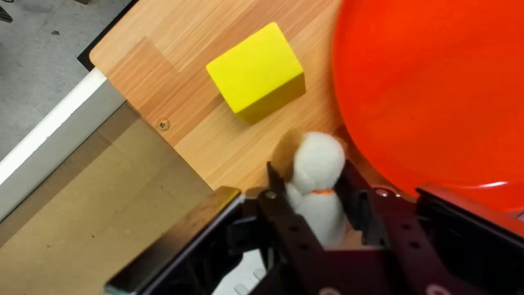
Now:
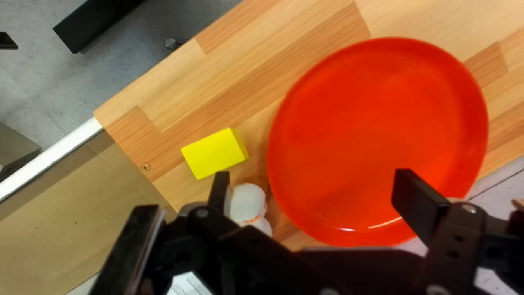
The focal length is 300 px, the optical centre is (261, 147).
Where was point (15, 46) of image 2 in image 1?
[9, 19]
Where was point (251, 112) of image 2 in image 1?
[301, 24]
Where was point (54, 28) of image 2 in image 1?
[77, 56]
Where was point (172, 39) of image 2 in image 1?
hidden
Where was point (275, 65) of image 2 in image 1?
out of view
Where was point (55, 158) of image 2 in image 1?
[49, 132]
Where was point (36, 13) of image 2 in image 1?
[60, 46]
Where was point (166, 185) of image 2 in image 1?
[193, 149]
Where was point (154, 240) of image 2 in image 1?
on the gripper
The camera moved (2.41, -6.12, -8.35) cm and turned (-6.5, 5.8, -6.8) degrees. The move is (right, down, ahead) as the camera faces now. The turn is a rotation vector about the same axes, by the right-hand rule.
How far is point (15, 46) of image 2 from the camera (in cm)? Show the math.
Match in image 1: (9, 19)
Lens distortion: small
With the camera's turn undone = (9, 19) rotated by (6.5, -5.8, 6.8) degrees = (-45, -76)
Shift in y = -76 - 46 = -122 px
Pixels from centre = -76 - 147 = -223 px
Depth = (focal length * move down - pixels from centre * move ahead) / shift = (300 * (-6.12) - (-223) * (-8.35)) / (-122) = (-1836 - 1862.05) / (-122) = -3698.05 / (-122) = 30.3 cm
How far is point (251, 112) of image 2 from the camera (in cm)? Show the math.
Match in image 1: (301, 24)
Lens distortion: small
With the camera's turn undone = (301, 24) rotated by (6.5, -5.8, 6.8) degrees = (289, -12)
Shift in y = -12 - 112 = -124 px
Pixels from centre = -12 - 147 = -159 px
Depth = (focal length * move down - pixels from centre * move ahead) / shift = (300 * (-6.12) - (-159) * (-8.35)) / (-124) = (-1836 - 1327.65) / (-124) = -3163.65 / (-124) = 25.5 cm
